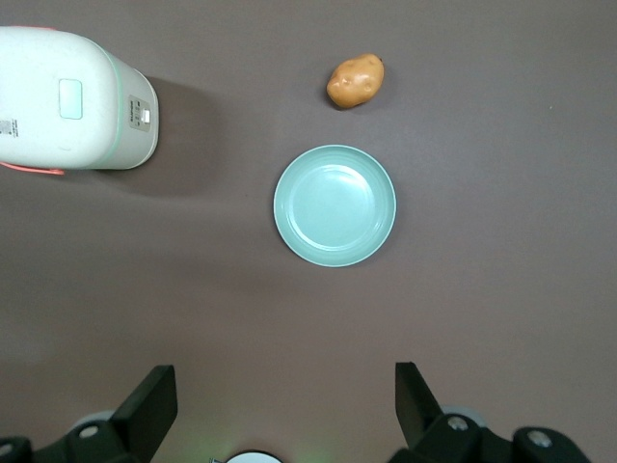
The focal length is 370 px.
Q1. Estimate the camera's range to the surface at 40,92. (in metres)
A1. Approx. 0.43 meters

Q2. does the camera sit more than 0.39 meters from the surface at 174,179
A2. Yes

Q3. Check whether the distance from the camera to the surface at 120,367 is below 0.4 meters.
A3. No

Q4. Please report the distance between the lens and the surface at 131,201. (in metres)
A4. Approx. 0.63 meters

Q5. Depth to the surface at 201,276, please. (in metres)
A5. Approx. 0.64 meters

Q6. What's the camera's distance to the surface at 363,410, in metres?
A6. Approx. 0.67 meters

Q7. I'd like the distance from the camera to the surface at 228,35. (in metres)
A7. Approx. 0.59 meters

